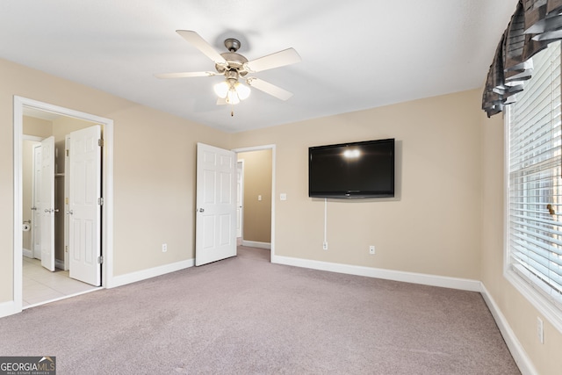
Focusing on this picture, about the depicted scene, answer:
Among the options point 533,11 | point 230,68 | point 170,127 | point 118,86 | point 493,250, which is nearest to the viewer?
point 533,11

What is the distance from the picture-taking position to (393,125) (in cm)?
364

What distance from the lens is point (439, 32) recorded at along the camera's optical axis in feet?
6.69

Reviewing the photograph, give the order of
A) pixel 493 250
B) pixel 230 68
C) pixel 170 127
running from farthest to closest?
pixel 170 127, pixel 493 250, pixel 230 68

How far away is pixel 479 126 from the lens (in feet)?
10.3

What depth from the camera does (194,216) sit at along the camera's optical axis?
4.43 metres

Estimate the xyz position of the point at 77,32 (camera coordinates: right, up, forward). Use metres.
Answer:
(-1.58, 1.20, 2.07)

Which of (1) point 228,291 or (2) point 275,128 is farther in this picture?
(2) point 275,128

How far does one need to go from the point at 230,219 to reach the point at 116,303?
2.35 metres

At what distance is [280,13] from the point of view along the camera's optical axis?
1.85m

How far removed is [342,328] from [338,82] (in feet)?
8.12

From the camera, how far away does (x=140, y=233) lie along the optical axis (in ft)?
11.8

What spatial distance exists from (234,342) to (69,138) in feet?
12.2

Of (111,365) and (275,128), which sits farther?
(275,128)

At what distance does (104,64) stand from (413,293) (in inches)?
160

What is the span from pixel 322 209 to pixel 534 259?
8.70 ft

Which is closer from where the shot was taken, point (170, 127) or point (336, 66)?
point (336, 66)

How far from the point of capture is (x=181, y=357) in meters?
1.85

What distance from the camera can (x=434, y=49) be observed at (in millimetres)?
2283

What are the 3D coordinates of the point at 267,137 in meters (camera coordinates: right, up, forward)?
(-0.24, 0.89, 4.73)

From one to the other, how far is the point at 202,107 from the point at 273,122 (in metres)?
1.22

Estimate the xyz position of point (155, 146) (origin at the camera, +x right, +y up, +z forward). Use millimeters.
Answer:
(-1794, 592, 3812)

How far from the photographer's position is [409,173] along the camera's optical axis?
3.53 metres
